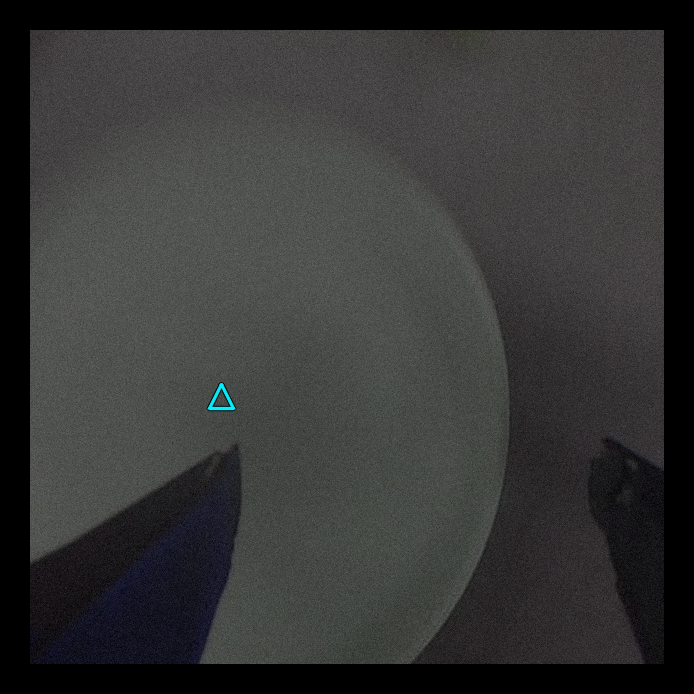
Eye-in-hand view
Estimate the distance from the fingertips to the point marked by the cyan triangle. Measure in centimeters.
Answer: 16.8 centimetres.
